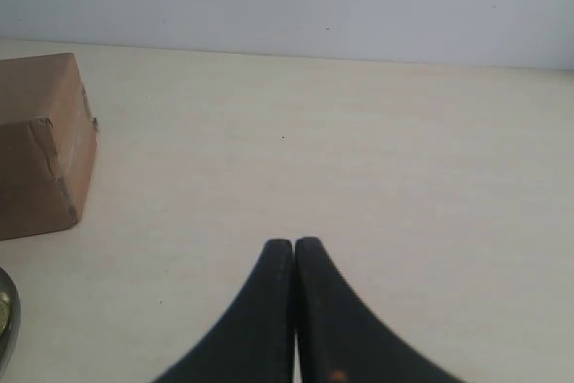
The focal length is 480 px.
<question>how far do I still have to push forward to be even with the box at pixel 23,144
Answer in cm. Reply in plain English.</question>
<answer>The fingertips would draw level with the box at pixel 23,144 after a forward move of 23.2 centimetres.</answer>
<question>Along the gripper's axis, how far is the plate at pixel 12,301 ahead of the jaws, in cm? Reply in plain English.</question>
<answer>Depth-wise, along the approach, the plate at pixel 12,301 lies in front of the fingers by 16.9 centimetres.</answer>
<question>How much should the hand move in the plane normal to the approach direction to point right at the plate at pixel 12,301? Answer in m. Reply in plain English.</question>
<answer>To center the plate at pixel 12,301 on the tool axis, the gripper moves 0.182 metres to the left and 0.141 metres down.</answer>
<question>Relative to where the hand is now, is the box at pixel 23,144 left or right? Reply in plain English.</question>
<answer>To bring the tool in line with the box at pixel 23,144, nudge it left.</answer>
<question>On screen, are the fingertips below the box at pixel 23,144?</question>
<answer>Yes.</answer>
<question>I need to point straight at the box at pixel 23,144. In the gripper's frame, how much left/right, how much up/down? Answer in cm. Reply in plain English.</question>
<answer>To center the box at pixel 23,144 on the tool axis, the gripper moves 19.0 centimetres to the left and 5.3 centimetres down.</answer>
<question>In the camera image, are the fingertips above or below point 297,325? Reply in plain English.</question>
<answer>In the camera image, the fingertips are above point 297,325.</answer>
